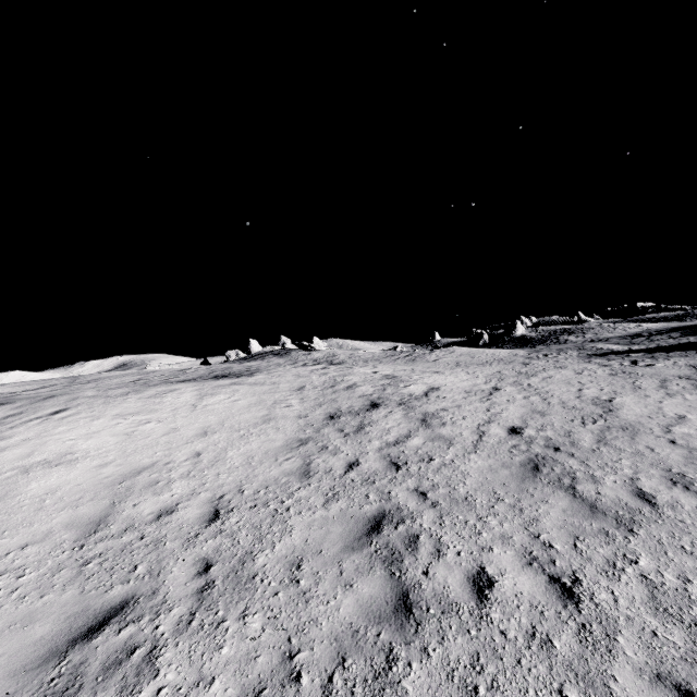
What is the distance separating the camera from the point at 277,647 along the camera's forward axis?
412cm

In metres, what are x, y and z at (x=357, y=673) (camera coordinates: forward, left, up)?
(3.77, -0.10, -3.51)

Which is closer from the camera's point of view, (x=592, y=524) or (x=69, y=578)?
(x=69, y=578)

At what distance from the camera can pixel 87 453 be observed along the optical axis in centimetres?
915

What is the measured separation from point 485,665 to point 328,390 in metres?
13.0

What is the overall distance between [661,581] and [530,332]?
6898 cm

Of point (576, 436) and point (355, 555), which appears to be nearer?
point (355, 555)

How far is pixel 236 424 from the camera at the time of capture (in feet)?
37.3

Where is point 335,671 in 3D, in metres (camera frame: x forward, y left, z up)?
(3.80, 0.14, -3.53)

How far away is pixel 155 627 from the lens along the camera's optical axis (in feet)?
14.6

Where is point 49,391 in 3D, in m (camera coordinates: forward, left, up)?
(24.02, 20.60, -2.96)

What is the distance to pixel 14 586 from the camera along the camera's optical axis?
5.21 m

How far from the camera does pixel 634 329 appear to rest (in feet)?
160

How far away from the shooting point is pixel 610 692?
3.44 m

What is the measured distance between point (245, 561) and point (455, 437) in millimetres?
6580

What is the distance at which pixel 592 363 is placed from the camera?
68.5 feet

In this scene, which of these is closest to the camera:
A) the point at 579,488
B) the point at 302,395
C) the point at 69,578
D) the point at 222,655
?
the point at 222,655

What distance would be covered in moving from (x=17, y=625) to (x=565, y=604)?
709 centimetres

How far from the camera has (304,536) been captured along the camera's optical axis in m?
6.04

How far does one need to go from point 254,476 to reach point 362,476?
2.53 metres

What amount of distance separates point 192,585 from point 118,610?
92 centimetres

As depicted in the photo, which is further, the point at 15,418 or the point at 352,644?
the point at 15,418

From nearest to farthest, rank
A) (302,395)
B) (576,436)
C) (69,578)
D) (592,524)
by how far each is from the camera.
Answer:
(69,578) → (592,524) → (576,436) → (302,395)
